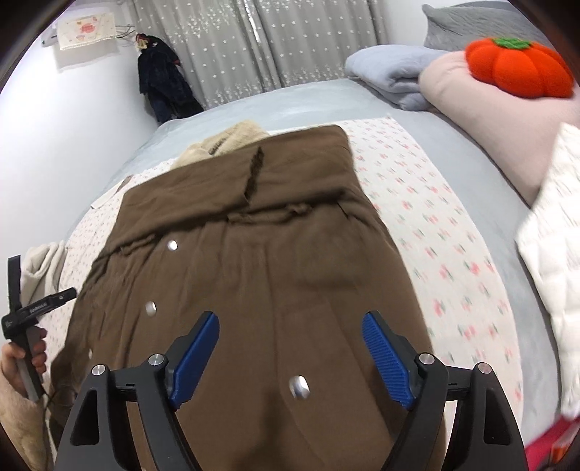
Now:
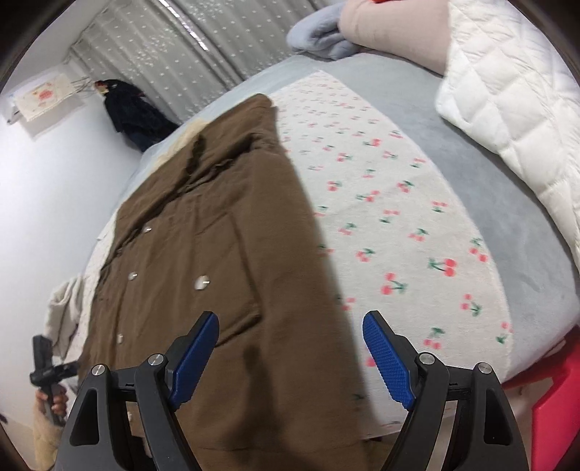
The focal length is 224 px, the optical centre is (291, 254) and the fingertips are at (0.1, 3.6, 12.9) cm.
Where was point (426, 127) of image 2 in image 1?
[506, 259]
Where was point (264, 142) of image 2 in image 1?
[360, 207]
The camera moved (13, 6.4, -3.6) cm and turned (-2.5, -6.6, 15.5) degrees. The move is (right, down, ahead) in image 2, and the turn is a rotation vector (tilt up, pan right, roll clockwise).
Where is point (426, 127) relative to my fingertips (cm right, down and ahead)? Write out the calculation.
Same point in image 1: (506, 259)
Lens distortion: too large to triangulate
Depth ≈ 18.4 cm
Right of the camera ≈ 14.9 cm
Down from the camera ≈ -14.0 cm
Offset = (right, down, depth) - fingertips = (14.9, -14.0, 18.4) - (0.1, 3.6, 12.9) = (14.8, -17.6, 5.5) cm
Between the fingers? no
